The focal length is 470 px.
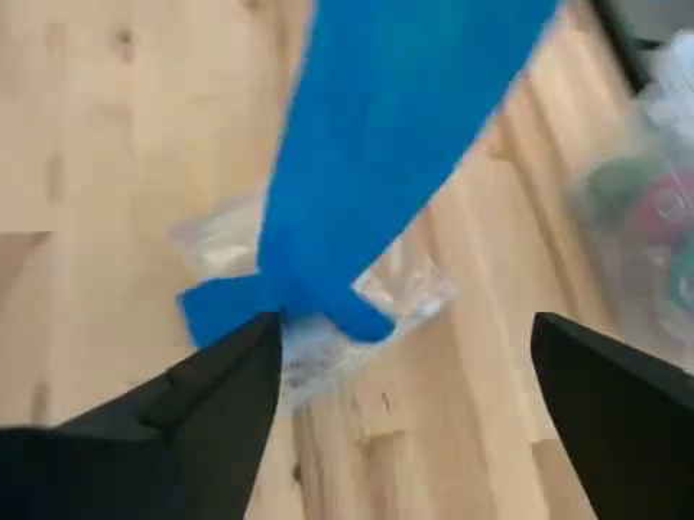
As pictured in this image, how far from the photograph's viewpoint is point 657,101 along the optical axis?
33.5 cm

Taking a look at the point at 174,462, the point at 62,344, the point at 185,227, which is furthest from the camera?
the point at 185,227

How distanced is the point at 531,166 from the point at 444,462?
28.8cm

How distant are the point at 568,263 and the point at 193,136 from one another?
1.107 ft

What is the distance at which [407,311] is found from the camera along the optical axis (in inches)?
13.85

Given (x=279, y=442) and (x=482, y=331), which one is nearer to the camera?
(x=279, y=442)

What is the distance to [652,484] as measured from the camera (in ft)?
0.223

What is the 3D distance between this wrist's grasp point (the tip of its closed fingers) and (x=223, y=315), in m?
0.229

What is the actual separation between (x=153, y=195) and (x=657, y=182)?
0.386 metres

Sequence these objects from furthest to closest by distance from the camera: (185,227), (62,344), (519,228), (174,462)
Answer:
1. (519,228)
2. (185,227)
3. (62,344)
4. (174,462)

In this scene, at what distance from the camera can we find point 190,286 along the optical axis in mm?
321

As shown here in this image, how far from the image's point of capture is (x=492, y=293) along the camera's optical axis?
14.84 inches

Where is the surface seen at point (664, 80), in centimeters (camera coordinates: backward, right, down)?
(-32.3, 23.0, -13.0)

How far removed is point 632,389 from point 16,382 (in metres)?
0.314

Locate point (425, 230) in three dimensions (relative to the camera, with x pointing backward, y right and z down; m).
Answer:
(-0.386, 0.066, -0.025)

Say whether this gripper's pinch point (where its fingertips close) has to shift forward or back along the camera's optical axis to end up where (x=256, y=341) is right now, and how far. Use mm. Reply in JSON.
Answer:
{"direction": "back", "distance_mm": 23}

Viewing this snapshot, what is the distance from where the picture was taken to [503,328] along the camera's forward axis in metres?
0.366

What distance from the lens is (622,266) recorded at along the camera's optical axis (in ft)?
1.309

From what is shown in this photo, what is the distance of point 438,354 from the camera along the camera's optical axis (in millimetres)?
344

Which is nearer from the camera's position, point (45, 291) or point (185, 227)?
point (45, 291)

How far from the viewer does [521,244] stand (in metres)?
0.404

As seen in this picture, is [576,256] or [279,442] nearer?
[279,442]

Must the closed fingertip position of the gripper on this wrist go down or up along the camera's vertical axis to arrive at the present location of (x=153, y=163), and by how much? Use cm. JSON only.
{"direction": "up", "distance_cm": 8.9}

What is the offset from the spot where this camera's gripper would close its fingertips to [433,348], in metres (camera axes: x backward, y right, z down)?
(-0.236, 0.049, 0.048)

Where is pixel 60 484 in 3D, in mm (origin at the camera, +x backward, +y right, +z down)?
(-40, -24, 19)

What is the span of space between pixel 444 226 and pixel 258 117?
7.09 inches

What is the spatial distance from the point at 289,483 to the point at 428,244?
0.668ft
